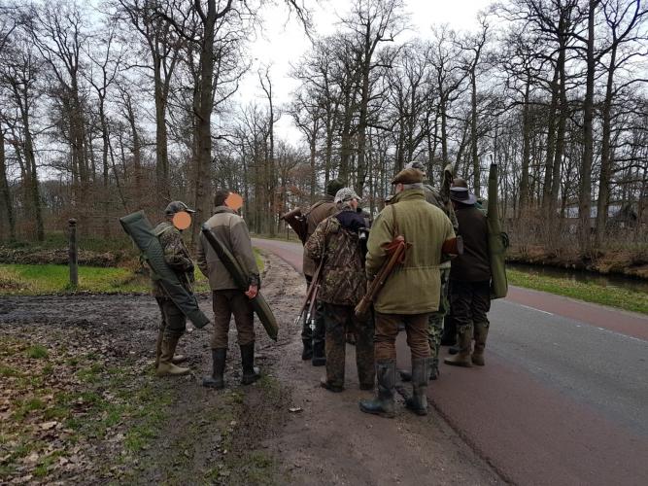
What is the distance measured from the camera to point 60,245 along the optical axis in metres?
17.5

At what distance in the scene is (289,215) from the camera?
515 centimetres

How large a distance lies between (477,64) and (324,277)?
27157mm

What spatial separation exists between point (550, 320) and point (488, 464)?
222 inches

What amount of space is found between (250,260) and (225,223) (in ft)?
1.52

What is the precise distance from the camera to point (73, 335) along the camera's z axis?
19.5ft

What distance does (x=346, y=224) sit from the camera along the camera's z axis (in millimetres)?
4043

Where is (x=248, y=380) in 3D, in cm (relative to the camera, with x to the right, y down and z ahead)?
(-80, 145, 428)

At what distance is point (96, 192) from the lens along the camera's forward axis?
17.3m

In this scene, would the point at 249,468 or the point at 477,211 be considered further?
the point at 477,211

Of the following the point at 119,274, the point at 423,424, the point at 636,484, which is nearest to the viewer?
the point at 636,484

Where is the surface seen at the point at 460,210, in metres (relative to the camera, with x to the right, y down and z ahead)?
(1.64, -0.39, 4.90)

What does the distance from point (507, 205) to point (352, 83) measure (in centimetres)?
3076

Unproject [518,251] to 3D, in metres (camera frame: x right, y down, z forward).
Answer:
(10.71, 0.46, 22.33)

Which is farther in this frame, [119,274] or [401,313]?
[119,274]

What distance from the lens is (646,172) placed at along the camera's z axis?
22016 millimetres

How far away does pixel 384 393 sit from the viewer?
3.62 metres

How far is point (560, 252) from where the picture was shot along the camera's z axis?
19984 mm

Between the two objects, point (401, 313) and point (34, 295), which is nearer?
point (401, 313)

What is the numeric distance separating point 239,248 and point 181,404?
1584 mm

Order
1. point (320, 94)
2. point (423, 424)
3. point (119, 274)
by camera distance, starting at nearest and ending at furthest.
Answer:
point (423, 424) → point (119, 274) → point (320, 94)

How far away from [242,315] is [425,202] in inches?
86.4

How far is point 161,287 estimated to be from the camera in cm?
445
